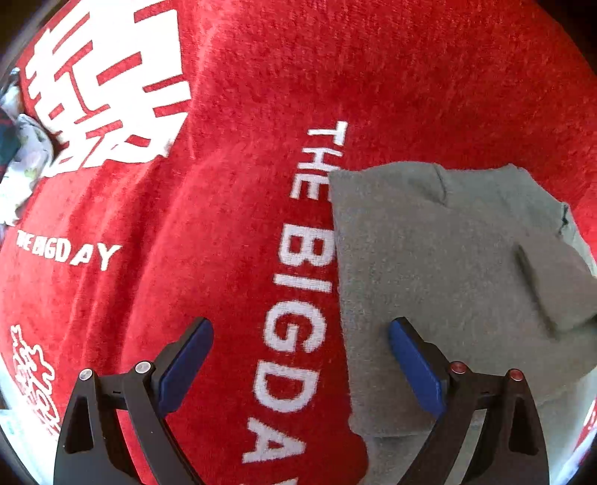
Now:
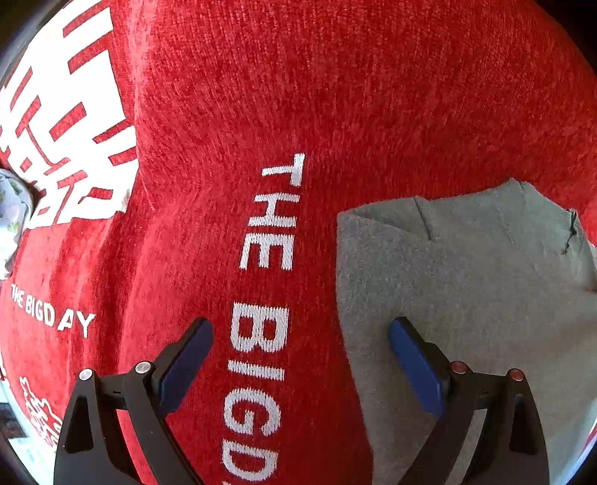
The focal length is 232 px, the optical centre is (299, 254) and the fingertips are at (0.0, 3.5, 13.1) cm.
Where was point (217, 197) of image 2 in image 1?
[267, 146]
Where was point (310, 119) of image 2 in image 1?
[357, 94]
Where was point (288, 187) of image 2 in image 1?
[333, 145]
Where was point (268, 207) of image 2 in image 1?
[315, 156]
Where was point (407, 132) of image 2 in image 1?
[430, 114]
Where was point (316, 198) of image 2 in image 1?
[355, 156]
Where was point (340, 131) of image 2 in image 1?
[378, 107]
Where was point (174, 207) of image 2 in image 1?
[221, 154]
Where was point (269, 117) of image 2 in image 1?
[325, 87]
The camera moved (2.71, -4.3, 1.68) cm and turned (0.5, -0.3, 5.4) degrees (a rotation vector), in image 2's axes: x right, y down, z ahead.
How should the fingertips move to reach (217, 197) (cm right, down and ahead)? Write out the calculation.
In image 1: (267, 146)
Lens distortion: too large to triangulate
Estimated depth ≈ 16.2 cm
Right of the camera ≈ -6.2 cm
Down from the camera ≈ -4.2 cm
Offset = (right, down, depth) − fingertips = (-6.2, -4.2, 16.2) − (0.0, 3.5, 13.1) = (-6.2, -7.7, 3.1) cm
Is that point where the fingertips would close? no
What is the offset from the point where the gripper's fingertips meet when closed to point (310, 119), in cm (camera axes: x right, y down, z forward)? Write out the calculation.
In image 1: (357, 94)
Lens distortion: too large to triangulate
Estimated depth ≈ 15.4 cm
Right of the camera ≈ 0.8 cm
Down from the camera ≈ -10.2 cm
Offset = (right, down, depth) − fingertips = (0.8, -10.2, 15.4) − (0.0, 3.5, 13.1) = (0.8, -13.7, 2.3) cm
Is that point where the fingertips would close? no
